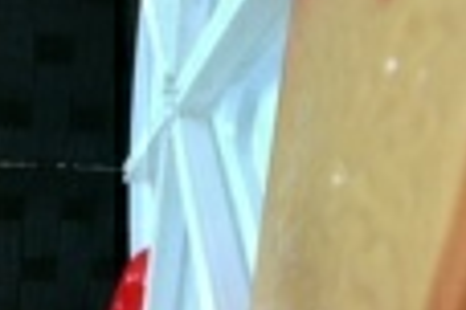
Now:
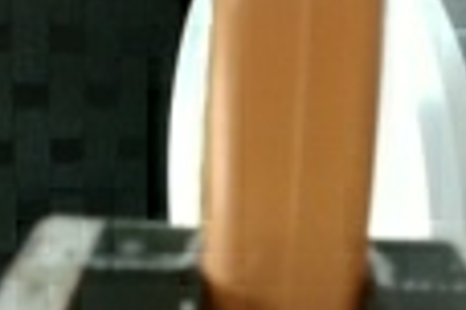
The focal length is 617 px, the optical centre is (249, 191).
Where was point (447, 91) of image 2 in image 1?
out of view
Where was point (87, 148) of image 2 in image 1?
[78, 50]
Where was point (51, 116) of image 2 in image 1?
[38, 5]
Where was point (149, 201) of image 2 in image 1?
hidden
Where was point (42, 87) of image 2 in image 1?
out of view
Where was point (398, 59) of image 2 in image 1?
out of view
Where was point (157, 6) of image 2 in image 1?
out of view
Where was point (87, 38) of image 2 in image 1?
out of view
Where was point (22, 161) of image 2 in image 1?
[2, 54]
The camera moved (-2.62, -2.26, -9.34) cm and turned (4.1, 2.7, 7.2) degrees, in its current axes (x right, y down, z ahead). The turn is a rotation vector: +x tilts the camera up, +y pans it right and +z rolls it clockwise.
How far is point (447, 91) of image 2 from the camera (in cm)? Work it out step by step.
In image 1: out of view, so can't triangulate
Depth by eye: about 17.0 cm
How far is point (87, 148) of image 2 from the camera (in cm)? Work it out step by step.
In image 1: (78, 50)
Lens distortion: small
Without the rotation = (78, 50) rotated by (-4.1, -2.7, -7.2) degrees = (35, 118)
Shift in x = 35 - 87 = -52 px
Pixels from centre = 35 - 249 = -214 px
Depth = (focal length * move right - pixels from centre * move ahead) / shift = (617 * (-2.62) - (-214) * (-9.34)) / (-52) = (-1616.54 - 1998.76) / (-52) = -3615.3 / (-52) = 69.5 cm
